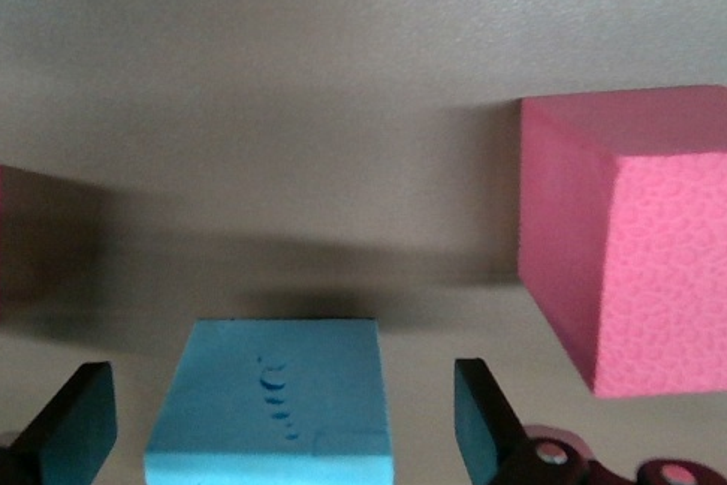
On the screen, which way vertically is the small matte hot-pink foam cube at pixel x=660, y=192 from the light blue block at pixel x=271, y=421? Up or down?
up
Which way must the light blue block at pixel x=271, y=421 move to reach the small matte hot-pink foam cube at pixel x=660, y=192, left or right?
right
